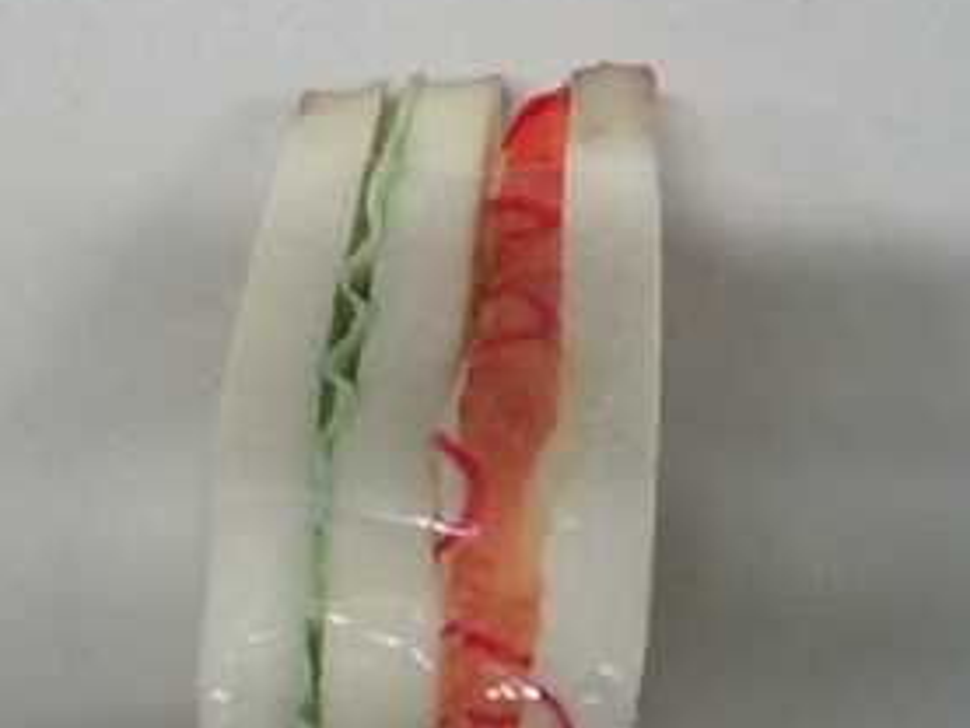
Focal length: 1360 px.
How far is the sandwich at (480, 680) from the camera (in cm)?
13.4
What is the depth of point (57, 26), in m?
0.185
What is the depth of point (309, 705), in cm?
12.9
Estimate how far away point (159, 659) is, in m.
0.216
